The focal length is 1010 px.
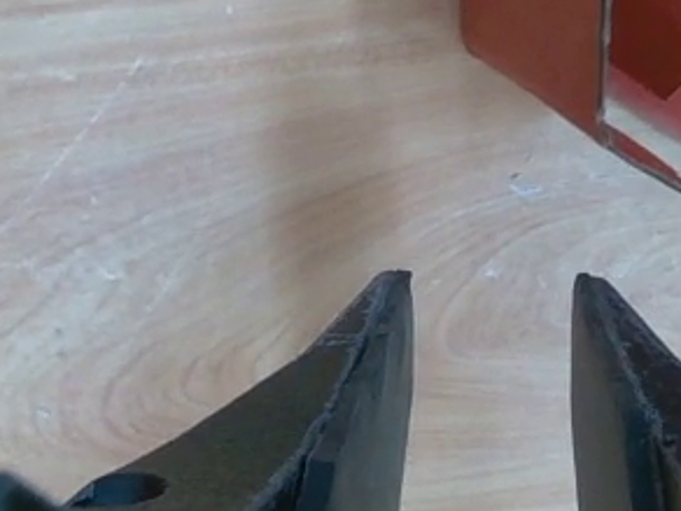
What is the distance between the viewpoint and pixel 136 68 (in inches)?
8.02

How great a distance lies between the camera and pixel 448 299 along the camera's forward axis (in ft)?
0.708

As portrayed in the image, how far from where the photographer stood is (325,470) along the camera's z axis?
8.1 cm

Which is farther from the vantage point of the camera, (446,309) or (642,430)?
(446,309)

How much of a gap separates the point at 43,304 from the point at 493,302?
0.298 ft

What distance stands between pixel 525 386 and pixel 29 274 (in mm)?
105

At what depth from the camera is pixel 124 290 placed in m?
0.212

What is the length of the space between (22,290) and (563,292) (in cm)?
11.0

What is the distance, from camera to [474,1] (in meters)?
0.189

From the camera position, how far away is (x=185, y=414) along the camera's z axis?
0.218 m

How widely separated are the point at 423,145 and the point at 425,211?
14mm

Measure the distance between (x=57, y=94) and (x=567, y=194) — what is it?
0.105 metres

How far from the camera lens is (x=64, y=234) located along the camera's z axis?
209 millimetres

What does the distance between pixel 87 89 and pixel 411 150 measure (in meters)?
0.065

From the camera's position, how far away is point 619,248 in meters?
0.216

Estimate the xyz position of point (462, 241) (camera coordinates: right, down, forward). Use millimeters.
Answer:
(26, -3, 214)

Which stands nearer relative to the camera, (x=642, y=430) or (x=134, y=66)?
(x=642, y=430)

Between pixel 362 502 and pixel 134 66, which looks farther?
pixel 134 66

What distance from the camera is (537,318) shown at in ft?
0.714

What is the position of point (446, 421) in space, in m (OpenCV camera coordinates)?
(0.024, 0.036, 0.221)

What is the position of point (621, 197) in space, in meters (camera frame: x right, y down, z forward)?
(0.061, -0.013, 0.213)
